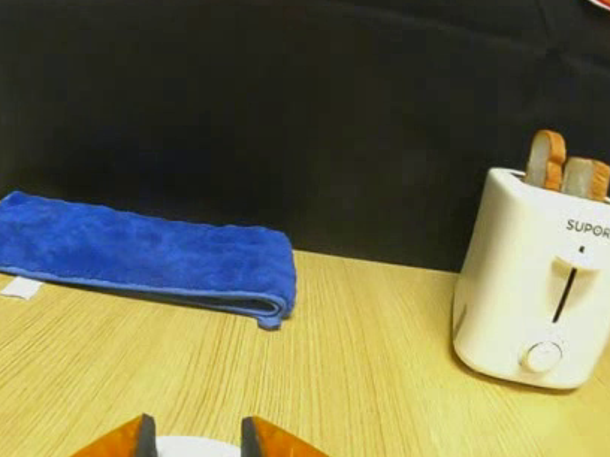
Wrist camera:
The distance of the folded blue cloth at pixel (135, 254) from the white toaster at pixel (549, 293) is about fourteen inches.
The distance of the point at (106, 123) from the point at (495, 335) is about eighteen inches.
The distance of the point at (75, 324) from the point at (452, 359) is about twelve inches.
The distance of the point at (53, 421) from the point at (537, 87) is about twenty-one inches.
